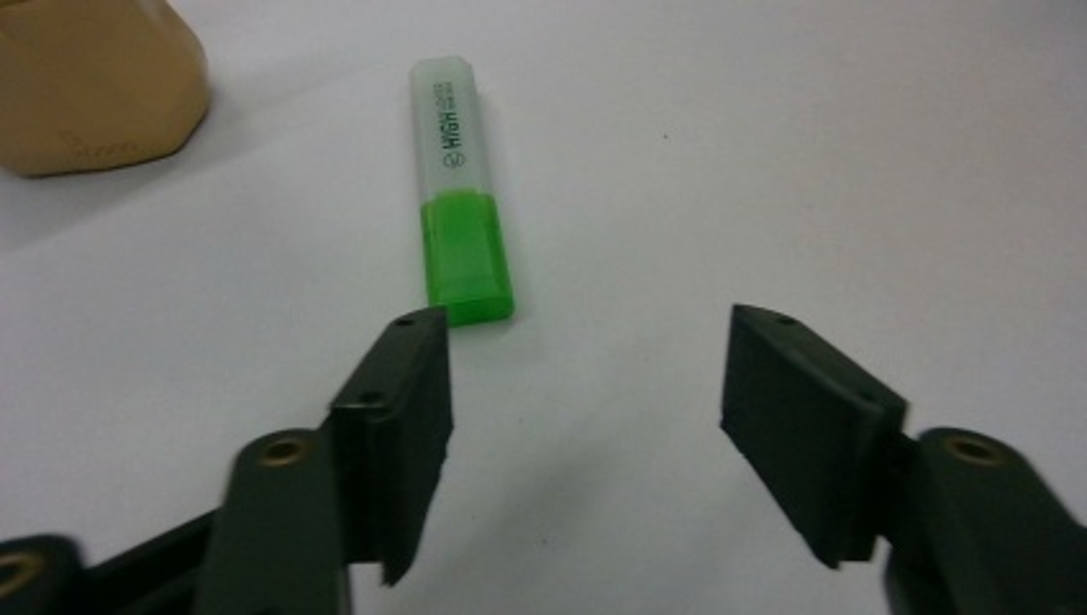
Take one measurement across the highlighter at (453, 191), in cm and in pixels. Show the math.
True size ≈ 2.1 cm
Endpoints: (423, 197), (489, 185)
Size in the image = sqrt((489 - 423)^2 + (197 - 185)^2) = 67 px
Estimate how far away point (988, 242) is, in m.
0.184
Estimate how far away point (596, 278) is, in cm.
17.3
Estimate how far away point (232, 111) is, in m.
0.221
